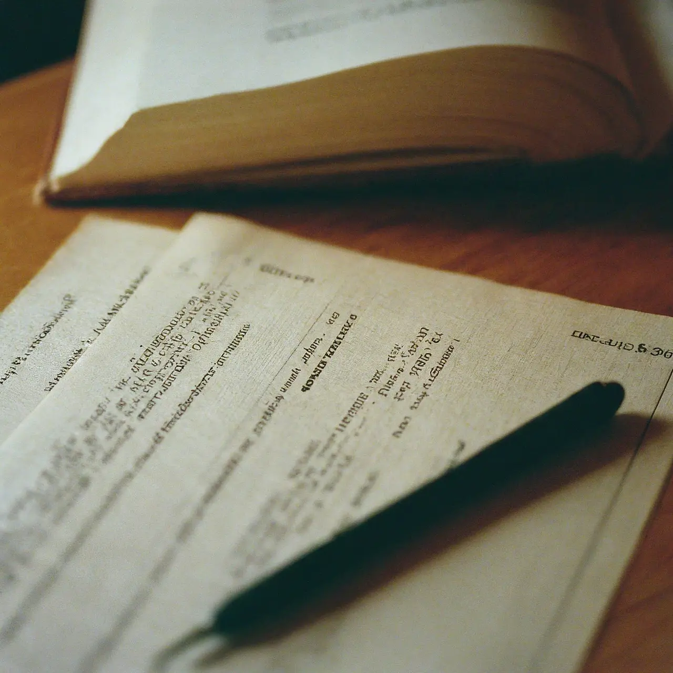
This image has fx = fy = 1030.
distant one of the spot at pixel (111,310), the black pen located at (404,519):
spot at pixel (111,310)
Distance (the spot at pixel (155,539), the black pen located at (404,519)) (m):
0.059
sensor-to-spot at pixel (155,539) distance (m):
0.243
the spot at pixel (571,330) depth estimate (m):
0.284
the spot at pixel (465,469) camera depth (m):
0.245
